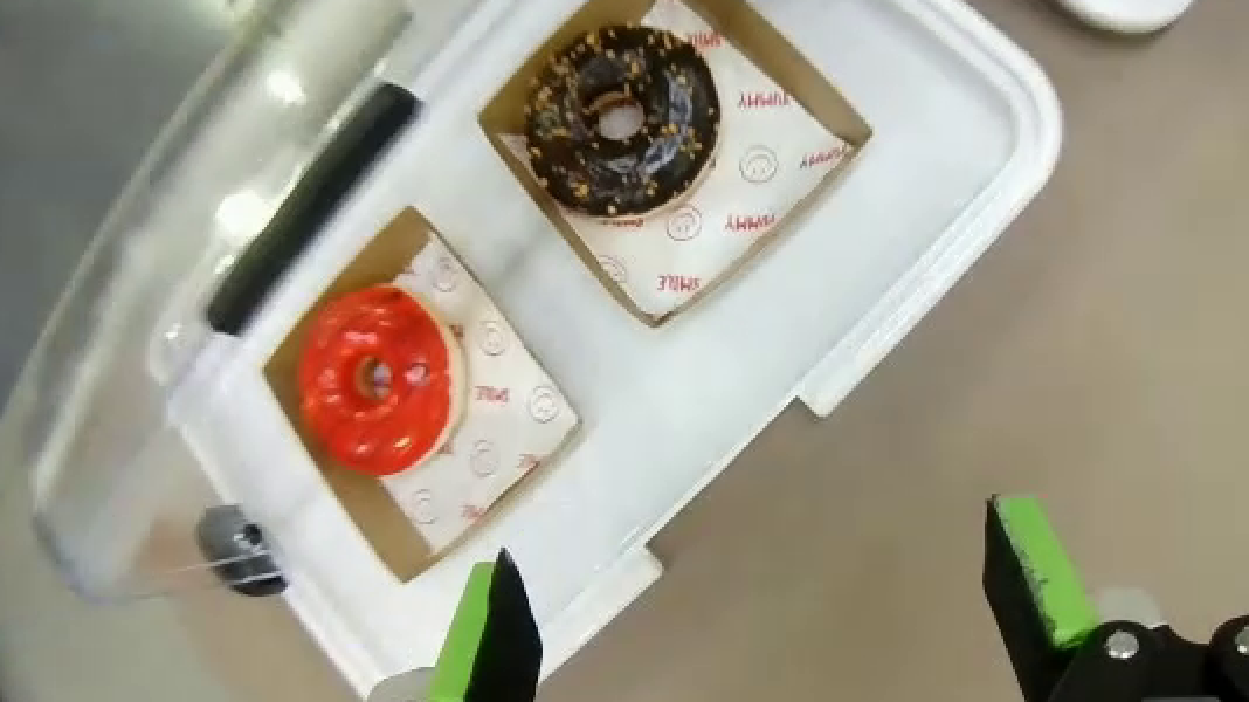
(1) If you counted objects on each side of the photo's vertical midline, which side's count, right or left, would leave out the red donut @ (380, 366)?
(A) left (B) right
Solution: B
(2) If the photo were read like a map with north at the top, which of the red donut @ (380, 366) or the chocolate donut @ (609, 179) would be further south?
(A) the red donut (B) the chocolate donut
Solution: A
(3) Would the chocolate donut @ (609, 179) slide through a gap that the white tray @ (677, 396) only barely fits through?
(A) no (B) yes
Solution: B
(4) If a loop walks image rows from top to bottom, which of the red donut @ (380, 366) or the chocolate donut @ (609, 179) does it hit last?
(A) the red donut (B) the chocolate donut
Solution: A
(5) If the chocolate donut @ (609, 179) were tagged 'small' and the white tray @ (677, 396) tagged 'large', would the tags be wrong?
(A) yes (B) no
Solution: B
